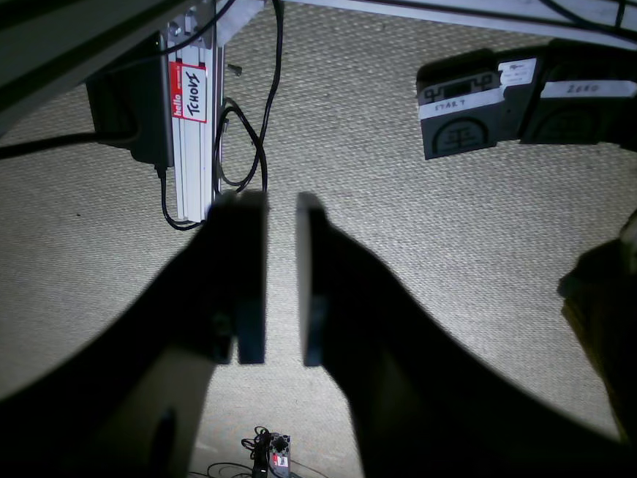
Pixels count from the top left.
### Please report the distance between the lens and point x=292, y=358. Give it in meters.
0.991 m.

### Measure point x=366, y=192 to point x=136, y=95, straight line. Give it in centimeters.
37.6 cm.

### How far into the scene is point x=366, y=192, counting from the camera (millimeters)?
670 mm.

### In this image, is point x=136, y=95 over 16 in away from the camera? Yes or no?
Yes.

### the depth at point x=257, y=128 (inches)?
24.1 in.

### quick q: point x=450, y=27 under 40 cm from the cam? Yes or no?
No.

